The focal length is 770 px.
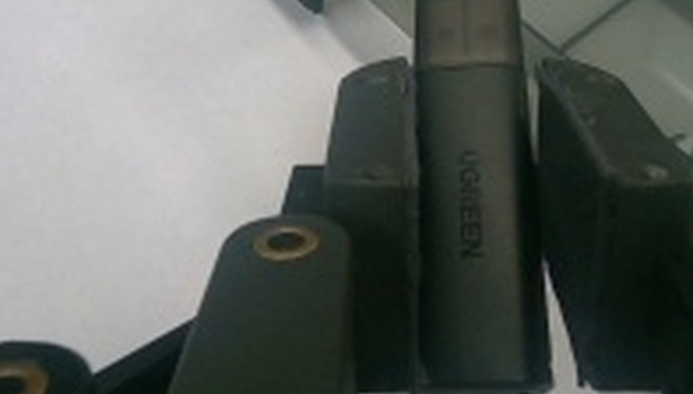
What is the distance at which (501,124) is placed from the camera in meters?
0.095

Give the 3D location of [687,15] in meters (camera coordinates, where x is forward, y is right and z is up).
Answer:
(0.173, 0.082, 0.043)

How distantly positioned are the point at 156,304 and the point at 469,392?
3.68 inches

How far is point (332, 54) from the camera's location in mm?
186

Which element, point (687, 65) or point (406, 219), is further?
point (687, 65)

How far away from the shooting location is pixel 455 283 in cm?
8.9

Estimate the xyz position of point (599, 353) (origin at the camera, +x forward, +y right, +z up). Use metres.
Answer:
(0.080, 0.027, -0.017)

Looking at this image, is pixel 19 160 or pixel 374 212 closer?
pixel 374 212

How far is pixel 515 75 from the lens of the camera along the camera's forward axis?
0.098 metres

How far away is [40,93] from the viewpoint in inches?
7.67

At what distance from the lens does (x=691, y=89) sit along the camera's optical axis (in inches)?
6.46

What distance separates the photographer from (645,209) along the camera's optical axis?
0.236 feet

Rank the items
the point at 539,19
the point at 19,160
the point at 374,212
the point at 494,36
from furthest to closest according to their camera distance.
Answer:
the point at 19,160, the point at 539,19, the point at 494,36, the point at 374,212

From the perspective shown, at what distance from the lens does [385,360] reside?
0.083 meters

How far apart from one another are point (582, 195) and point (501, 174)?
0.052 feet

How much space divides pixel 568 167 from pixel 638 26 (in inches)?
4.21

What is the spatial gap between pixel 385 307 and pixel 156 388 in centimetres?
2.3

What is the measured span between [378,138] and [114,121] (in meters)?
0.119

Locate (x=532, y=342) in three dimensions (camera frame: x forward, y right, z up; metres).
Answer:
(0.087, 0.021, -0.016)

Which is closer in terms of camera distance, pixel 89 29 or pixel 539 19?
pixel 539 19

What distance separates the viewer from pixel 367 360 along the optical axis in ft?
0.273

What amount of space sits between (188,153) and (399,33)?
2.27 inches

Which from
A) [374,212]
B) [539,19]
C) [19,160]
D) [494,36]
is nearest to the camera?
[374,212]
